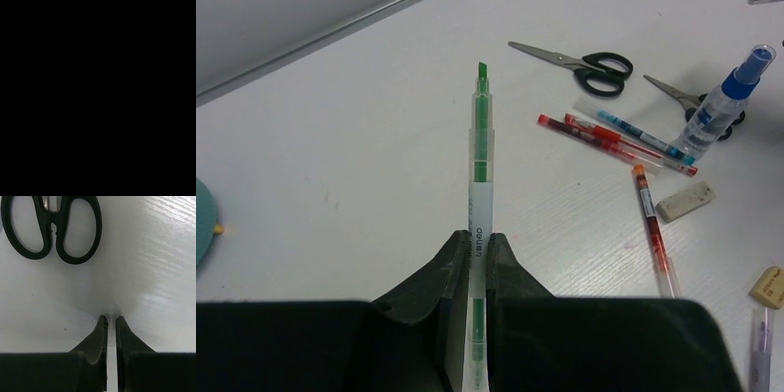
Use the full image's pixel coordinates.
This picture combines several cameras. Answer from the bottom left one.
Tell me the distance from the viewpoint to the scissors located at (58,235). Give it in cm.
About 11.4 centimeters from the camera.
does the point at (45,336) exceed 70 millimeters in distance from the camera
yes
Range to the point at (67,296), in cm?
Roughly 14.1 centimeters from the viewpoint.
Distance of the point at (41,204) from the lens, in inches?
Looks like 4.2 inches.
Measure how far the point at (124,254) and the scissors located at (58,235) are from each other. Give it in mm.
roughly 42 millimeters
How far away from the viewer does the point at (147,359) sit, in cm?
Looks like 3.3 centimeters.
